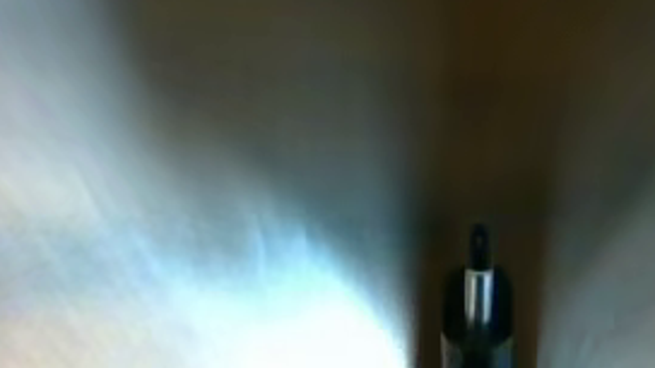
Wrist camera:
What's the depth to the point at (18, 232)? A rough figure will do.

approximately 8 cm

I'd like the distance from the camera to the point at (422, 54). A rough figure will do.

approximately 6 cm

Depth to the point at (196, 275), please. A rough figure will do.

approximately 8 cm

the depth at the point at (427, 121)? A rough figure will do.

approximately 7 cm

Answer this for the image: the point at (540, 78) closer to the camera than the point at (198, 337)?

yes

